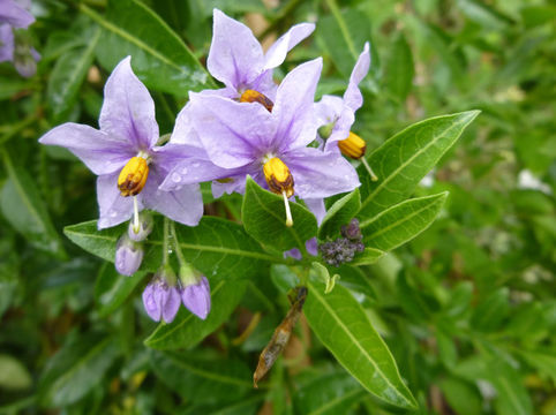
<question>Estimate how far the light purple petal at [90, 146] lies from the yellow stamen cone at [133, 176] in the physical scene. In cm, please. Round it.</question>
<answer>roughly 1 cm</answer>
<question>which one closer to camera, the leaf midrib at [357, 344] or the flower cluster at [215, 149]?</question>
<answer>the flower cluster</answer>
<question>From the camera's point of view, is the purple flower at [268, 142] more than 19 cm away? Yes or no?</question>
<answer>no</answer>
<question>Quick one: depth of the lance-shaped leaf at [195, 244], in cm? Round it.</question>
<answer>roughly 15 cm</answer>
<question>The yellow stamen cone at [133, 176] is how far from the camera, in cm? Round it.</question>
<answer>roughly 13 cm</answer>
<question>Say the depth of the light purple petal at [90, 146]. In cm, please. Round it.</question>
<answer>roughly 14 cm</answer>
